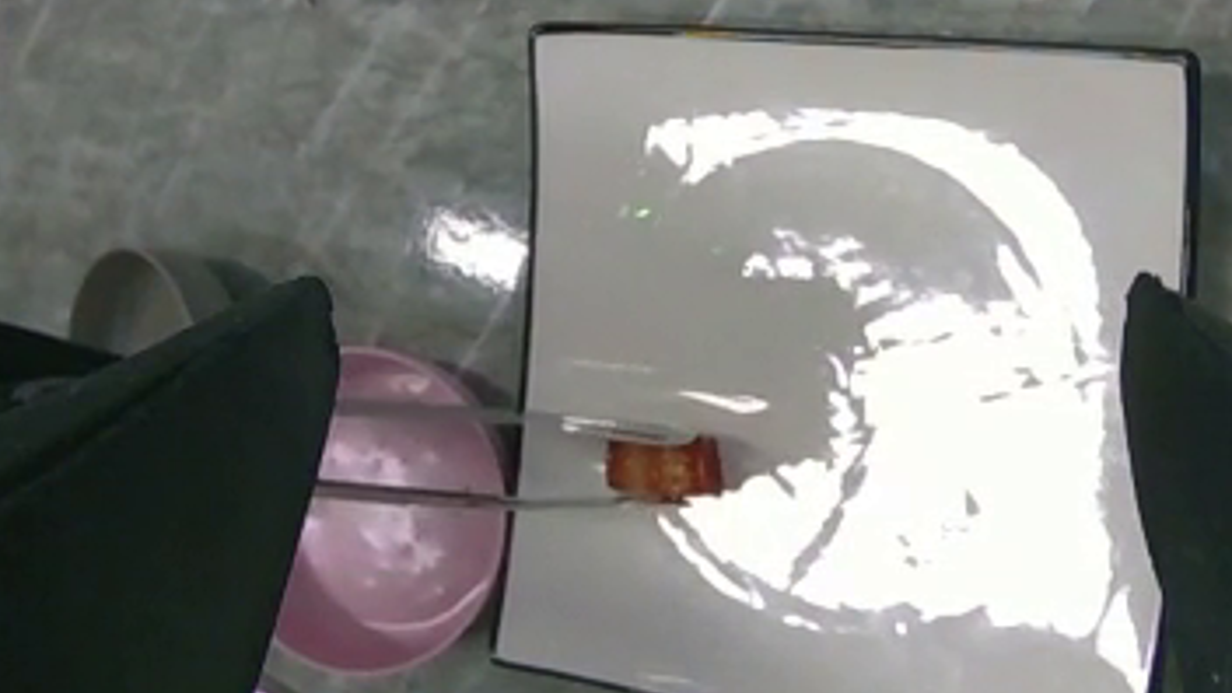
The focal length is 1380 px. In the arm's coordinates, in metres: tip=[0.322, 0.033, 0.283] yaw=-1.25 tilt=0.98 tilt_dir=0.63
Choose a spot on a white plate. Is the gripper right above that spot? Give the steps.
White plate: at (848, 257)
Spot straight below the gripper: (1140, 239)
Gap right in the image ≈ -0.088 m
Gap up in the image ≈ -0.007 m
Image right, in the arm's axes = (cos(yaw), sin(yaw)) = (cos(-1.25), sin(-1.25)) = (0.315, -0.949)
Image up, in the arm's axes = (-sin(yaw), cos(yaw)) = (0.949, 0.315)
Move = gap right * image right + gap up * image up = -0.088 * (0.315, -0.949) + (-0.007) * (0.949, 0.315) = (-0.034, 0.081) m
Goal = tip + move = (0.322, 0.033) + (-0.034, 0.081) = (0.288, 0.114) m
Length of the move = sqrt((-0.034)^2 + 0.081^2) = 0.088 m
Lined up (within 0.02 m)? 0.088 >= 0.02, so no
